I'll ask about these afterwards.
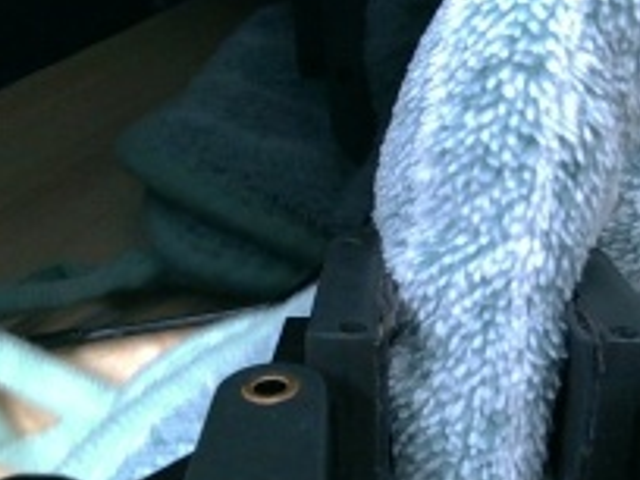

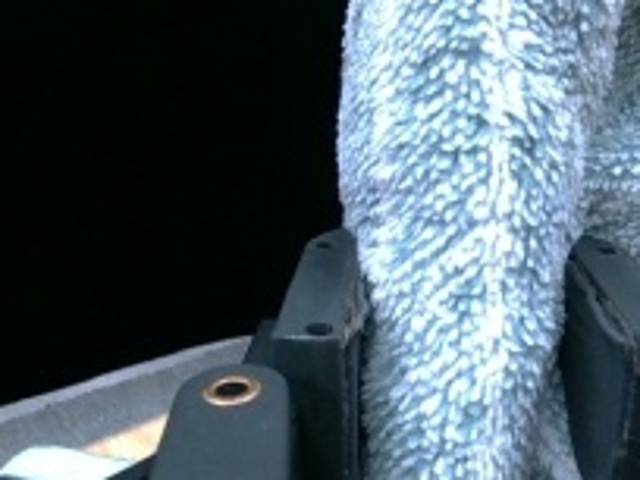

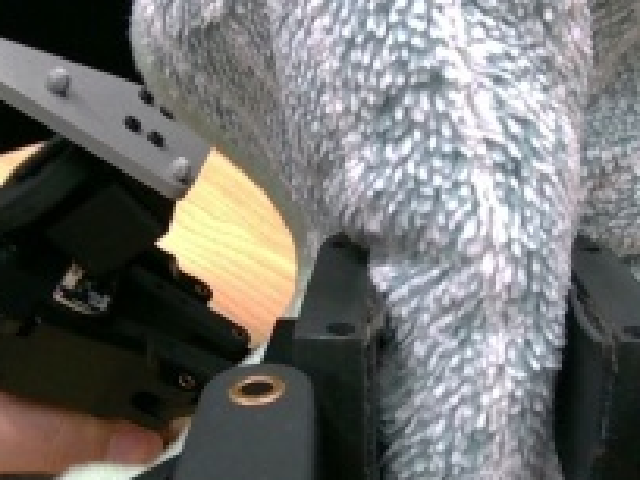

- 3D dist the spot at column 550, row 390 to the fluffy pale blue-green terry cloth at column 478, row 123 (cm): 3.4
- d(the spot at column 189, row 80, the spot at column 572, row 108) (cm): 5.4
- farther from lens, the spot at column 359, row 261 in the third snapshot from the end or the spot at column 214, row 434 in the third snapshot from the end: spot at column 359, row 261 in the third snapshot from the end
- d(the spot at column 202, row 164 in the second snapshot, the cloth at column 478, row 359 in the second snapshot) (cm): 95.8
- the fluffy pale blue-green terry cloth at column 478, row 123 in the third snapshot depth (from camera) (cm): 7.9
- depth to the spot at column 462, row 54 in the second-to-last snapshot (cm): 8.2
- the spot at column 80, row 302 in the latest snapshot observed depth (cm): 20.9
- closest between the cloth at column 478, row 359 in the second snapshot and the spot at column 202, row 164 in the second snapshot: cloth at column 478, row 359 in the second snapshot
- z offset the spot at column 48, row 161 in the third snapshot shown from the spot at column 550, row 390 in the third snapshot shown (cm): 11.5
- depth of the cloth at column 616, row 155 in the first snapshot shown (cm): 8.5
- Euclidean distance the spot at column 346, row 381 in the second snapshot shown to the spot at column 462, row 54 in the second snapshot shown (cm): 4.1
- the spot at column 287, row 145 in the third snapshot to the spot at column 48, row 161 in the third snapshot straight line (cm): 12.1
